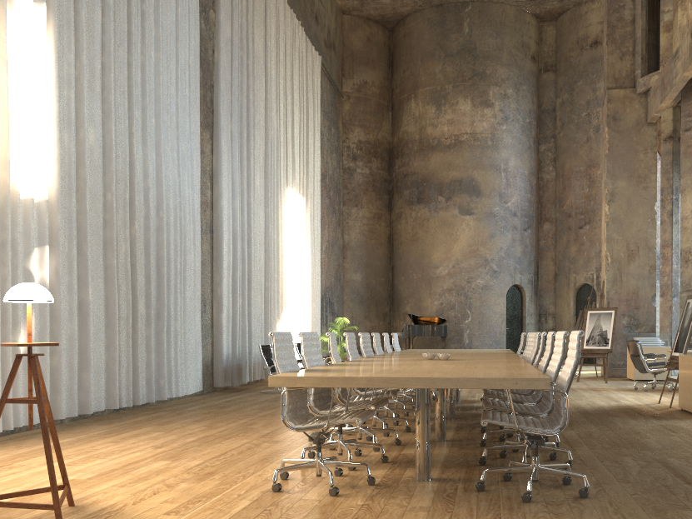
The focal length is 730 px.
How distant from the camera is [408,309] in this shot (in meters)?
24.4

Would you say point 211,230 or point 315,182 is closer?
point 211,230

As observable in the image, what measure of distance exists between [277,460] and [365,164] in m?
20.1

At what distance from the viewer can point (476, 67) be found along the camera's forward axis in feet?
79.2

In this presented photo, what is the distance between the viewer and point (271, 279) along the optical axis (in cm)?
1570

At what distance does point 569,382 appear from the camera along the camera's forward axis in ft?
14.1

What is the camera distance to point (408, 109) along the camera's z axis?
25.1 meters

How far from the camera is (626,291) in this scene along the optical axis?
16.4m

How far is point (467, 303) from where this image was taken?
76.7 ft

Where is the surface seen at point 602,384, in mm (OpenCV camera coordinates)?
(5055, 2446, 14103)

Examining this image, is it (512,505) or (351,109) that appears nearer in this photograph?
(512,505)

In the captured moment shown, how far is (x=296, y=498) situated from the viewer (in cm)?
433

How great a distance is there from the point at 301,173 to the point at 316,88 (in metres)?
3.07

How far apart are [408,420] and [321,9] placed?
16671mm

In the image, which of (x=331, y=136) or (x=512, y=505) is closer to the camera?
(x=512, y=505)

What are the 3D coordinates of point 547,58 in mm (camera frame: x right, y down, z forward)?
(6837, -6733, 25655)

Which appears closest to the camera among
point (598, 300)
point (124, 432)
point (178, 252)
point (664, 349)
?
point (124, 432)

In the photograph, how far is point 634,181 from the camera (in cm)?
1658

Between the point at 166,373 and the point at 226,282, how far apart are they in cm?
309

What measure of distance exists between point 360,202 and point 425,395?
20.3 m

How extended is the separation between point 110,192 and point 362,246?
16013 millimetres

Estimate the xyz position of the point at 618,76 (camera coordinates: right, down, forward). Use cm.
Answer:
(614, -409, 1698)

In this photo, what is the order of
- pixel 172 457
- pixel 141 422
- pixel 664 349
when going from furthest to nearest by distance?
pixel 664 349 → pixel 141 422 → pixel 172 457
